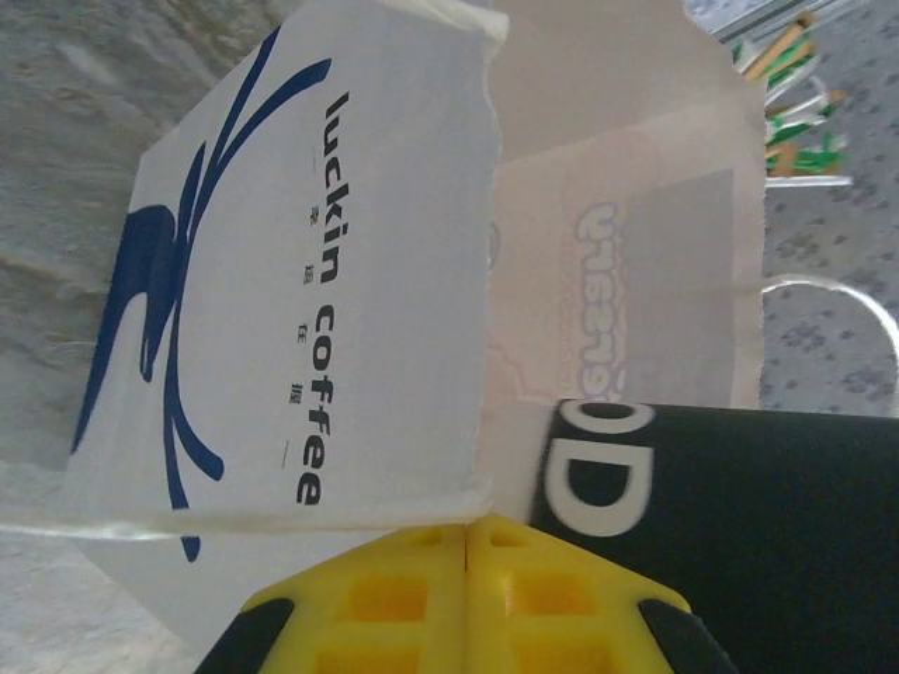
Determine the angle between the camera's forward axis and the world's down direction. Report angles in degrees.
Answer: 35 deg
